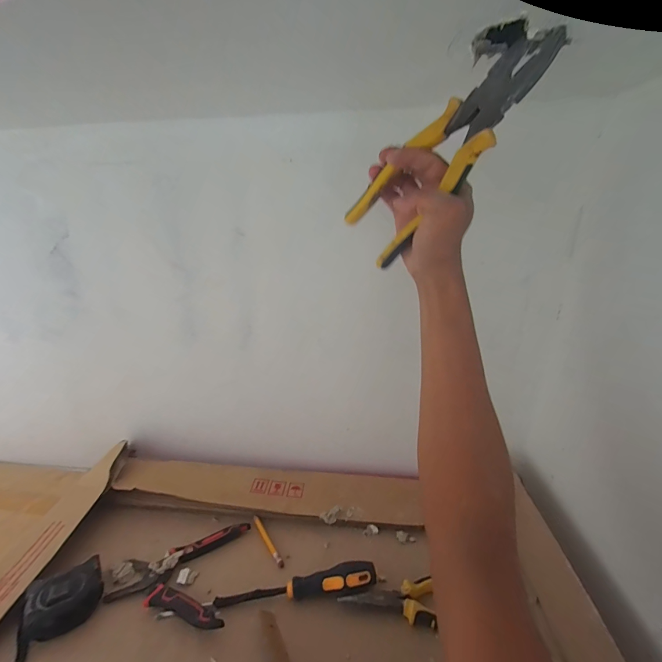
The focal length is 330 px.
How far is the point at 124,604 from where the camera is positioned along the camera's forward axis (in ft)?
1.294

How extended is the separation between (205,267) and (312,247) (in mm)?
170

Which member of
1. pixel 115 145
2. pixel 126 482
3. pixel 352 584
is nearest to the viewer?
pixel 352 584

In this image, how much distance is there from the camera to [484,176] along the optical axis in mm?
491

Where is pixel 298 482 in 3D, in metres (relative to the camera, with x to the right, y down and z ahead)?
(-0.055, 0.251, 0.546)

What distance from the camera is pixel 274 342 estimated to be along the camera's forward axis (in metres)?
0.551

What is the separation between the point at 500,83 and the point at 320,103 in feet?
0.808

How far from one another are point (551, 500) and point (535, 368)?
18.8cm

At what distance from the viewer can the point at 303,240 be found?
0.510 meters

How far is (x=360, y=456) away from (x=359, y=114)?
0.511m

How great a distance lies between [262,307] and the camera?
53.3 cm

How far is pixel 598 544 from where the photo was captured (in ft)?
1.268

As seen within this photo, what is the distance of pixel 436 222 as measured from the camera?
0.282 meters

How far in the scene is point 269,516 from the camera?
49.5 centimetres

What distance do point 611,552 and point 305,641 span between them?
0.353 meters

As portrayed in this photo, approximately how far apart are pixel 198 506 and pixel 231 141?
0.542 m

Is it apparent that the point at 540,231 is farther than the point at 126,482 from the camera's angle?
No

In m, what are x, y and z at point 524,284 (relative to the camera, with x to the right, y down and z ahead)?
(0.290, -0.069, 0.494)

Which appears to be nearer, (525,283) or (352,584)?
(352,584)

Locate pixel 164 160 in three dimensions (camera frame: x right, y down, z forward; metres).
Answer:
(-0.231, -0.236, 0.458)

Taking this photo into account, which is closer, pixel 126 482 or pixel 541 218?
pixel 541 218

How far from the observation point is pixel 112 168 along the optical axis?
0.455 meters

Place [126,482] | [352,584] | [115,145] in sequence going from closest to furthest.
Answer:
[352,584] < [115,145] < [126,482]
